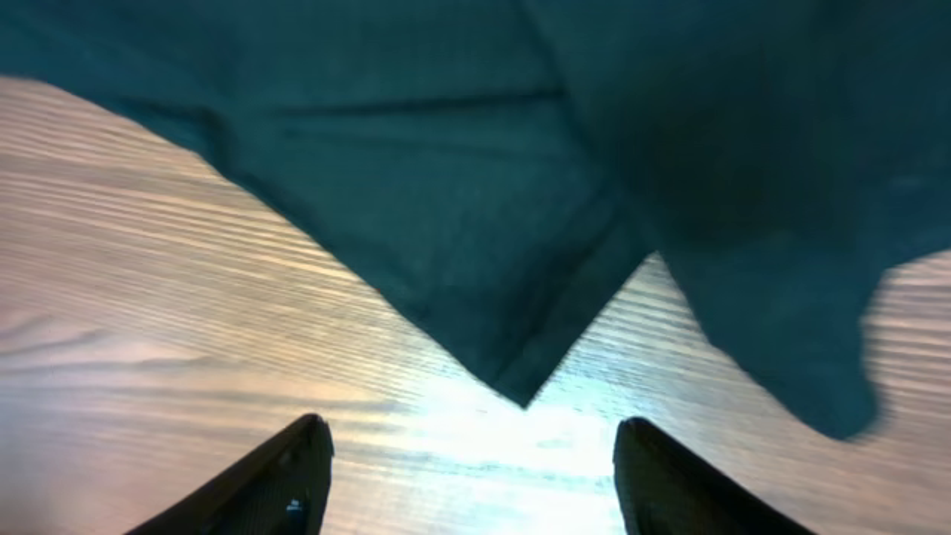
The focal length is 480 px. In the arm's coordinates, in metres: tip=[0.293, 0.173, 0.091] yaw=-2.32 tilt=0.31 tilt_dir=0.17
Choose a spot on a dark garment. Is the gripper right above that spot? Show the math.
Dark garment: at (500, 143)
Where the gripper would land: (535, 295)
Gap right in the picture ≈ -0.016 m
Gap up in the picture ≈ 0.058 m
Picture right, in the arm's axes = (cos(yaw), sin(yaw)) = (cos(-2.32), sin(-2.32)) = (-0.681, -0.732)
Picture up, in the arm's axes = (-sin(yaw), cos(yaw)) = (0.732, -0.681)
Move = gap right · picture right + gap up · picture up = -0.016 · (-0.681, -0.732) + 0.058 · (0.732, -0.681) = (0.053, -0.028) m
Goal = tip + move = (0.293, 0.173) + (0.053, -0.028) = (0.346, 0.145) m
Distance to move = √(0.053² + (-0.028)²) = 0.060 m
Lined up (within 0.02 m)? 0.060 ≥ 0.02, so no
